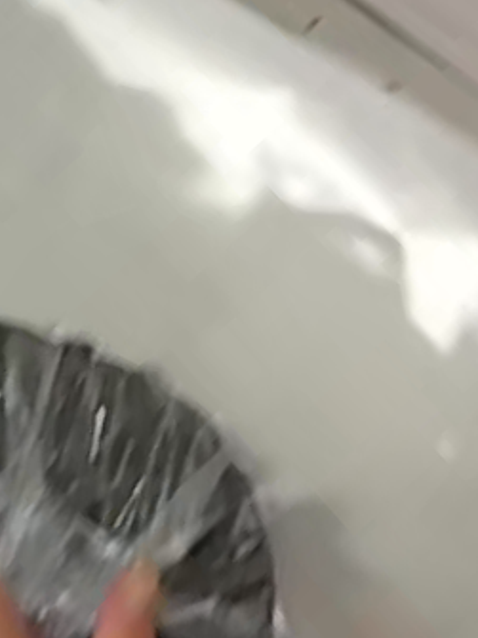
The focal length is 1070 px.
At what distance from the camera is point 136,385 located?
0.402 m

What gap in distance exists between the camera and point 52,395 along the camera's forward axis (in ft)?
1.288

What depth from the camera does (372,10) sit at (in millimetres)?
499

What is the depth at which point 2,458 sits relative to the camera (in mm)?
380

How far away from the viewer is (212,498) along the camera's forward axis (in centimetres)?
38.3

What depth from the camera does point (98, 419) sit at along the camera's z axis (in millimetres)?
393

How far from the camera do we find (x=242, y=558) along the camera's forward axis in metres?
0.385

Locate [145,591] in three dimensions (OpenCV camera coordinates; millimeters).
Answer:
(-30, 83, 344)

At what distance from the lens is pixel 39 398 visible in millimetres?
391

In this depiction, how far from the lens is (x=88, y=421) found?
15.41 inches
